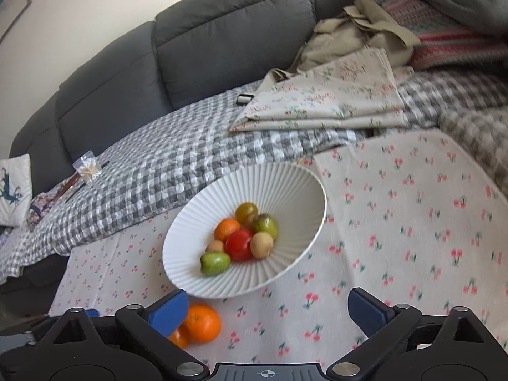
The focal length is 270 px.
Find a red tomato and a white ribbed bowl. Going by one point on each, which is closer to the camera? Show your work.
Red tomato: pixel (237, 245), depth: about 30.1 cm
White ribbed bowl: pixel (286, 192), depth: about 34.4 cm
Comparison: 30.1 < 34.4
Closer: red tomato
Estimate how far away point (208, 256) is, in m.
0.282
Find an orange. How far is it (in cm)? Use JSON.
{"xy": [203, 326], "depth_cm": 24.5}
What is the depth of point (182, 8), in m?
0.690
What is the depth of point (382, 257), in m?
0.257
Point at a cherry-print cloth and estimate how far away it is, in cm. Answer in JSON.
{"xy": [420, 229], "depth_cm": 25.5}
